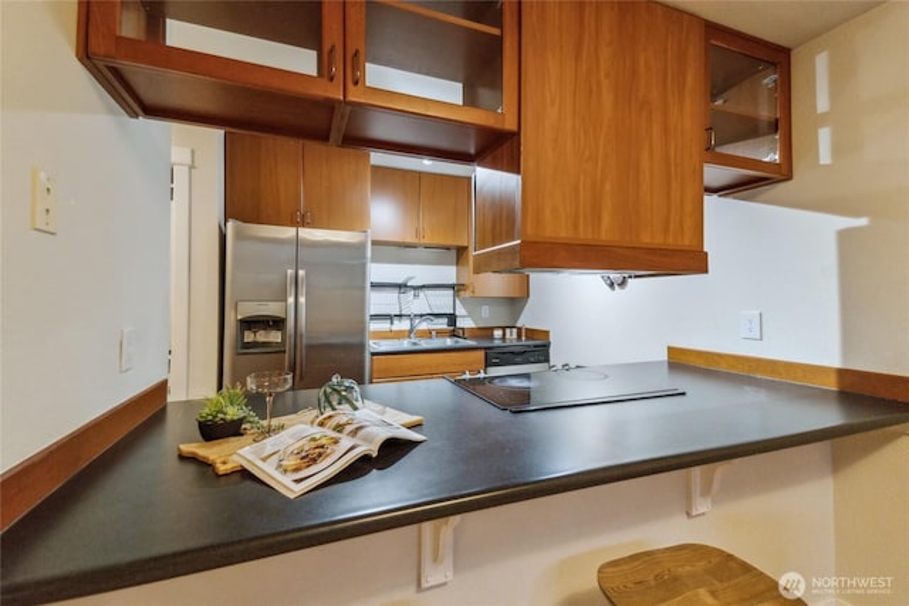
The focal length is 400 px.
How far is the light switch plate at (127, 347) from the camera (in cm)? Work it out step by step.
Edges: (127, 328), (125, 372)
Real size ≈ 11.1 cm
Apparent size = √((127 - 125)² + (372 - 328)²) = 44 px
Distance = focal length · real size / apparent size = 400 · 11.1 / 44 = 100.9 cm
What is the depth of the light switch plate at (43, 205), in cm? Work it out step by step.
Edges: (43, 170), (43, 232)
Real size ≈ 10.6 cm
Apparent size = 232 - 170 = 62 px
Distance = focal length · real size / apparent size = 400 · 10.6 / 62 = 68.4 cm
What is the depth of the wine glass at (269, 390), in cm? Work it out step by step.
Edges: (290, 372), (265, 434)
Real size ≈ 18.2 cm
Apparent size = √((290 - 265)² + (434 - 372)²) = 67 px
Distance = focal length · real size / apparent size = 400 · 18.2 / 67 = 108.7 cm
